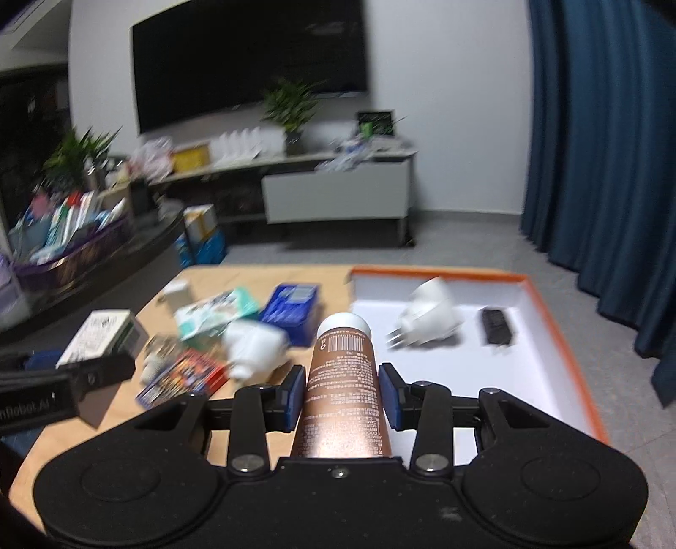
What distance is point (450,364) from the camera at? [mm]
About 309mm.
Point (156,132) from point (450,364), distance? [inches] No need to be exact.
About 84in.
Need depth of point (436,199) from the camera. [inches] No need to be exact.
About 69in.
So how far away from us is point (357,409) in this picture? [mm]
About 108mm.
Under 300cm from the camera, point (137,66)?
Yes.
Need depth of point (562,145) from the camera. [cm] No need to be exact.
About 110cm.
